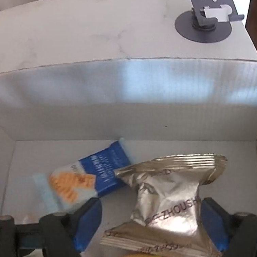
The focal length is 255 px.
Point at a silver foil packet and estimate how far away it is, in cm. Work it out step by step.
Location: (171, 201)
Opposite edges: (159, 256), (179, 155)
Apparent size = sqrt((179 - 159)**2 + (256 - 155)**2) = 103 px
Physical size ~ 7.5 cm
Distance from the camera = focal length * physical size / apparent size = 255 * 7.5 / 103 = 18.6 cm
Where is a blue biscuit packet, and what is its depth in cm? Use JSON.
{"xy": [86, 173], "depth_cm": 20.4}
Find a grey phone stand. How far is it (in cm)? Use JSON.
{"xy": [207, 7], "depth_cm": 25.3}
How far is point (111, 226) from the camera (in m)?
0.204
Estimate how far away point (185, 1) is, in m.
0.349
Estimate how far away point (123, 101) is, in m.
0.192
